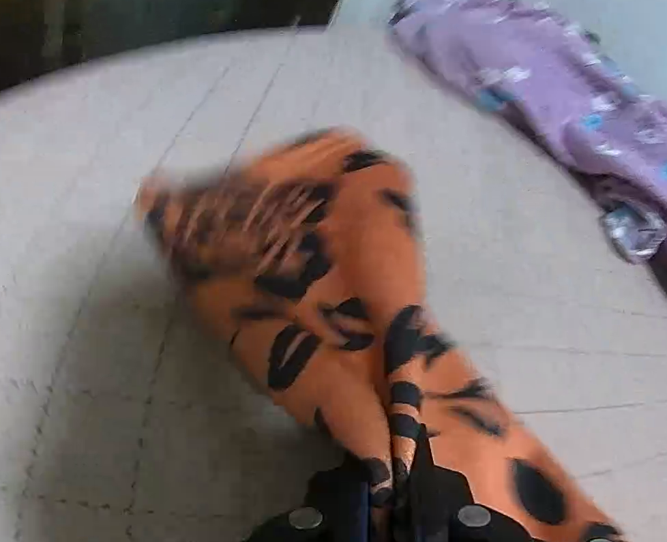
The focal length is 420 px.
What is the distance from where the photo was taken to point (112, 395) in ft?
0.331

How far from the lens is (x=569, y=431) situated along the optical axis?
14.2cm

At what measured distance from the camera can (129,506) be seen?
0.276 feet

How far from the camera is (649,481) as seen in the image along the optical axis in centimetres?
13.9

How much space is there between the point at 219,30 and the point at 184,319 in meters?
0.765

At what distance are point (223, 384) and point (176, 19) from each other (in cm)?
73.4

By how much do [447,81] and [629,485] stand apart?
33.0cm

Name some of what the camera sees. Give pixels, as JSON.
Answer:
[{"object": "bed", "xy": [8, 268]}]

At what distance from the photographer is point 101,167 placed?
151 mm

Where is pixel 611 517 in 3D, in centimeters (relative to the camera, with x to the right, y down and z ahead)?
(11.2, 9.8, 12.0)

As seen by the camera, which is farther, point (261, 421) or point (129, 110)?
point (129, 110)

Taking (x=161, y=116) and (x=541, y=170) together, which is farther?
(x=541, y=170)

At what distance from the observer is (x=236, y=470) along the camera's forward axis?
0.327 ft

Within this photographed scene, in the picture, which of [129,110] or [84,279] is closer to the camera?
[84,279]

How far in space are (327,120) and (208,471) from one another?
188 mm

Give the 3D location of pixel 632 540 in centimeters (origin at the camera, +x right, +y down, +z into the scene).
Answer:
(12.4, 11.0, 11.4)

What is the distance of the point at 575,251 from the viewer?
235mm

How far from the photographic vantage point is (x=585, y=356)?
17.6 centimetres
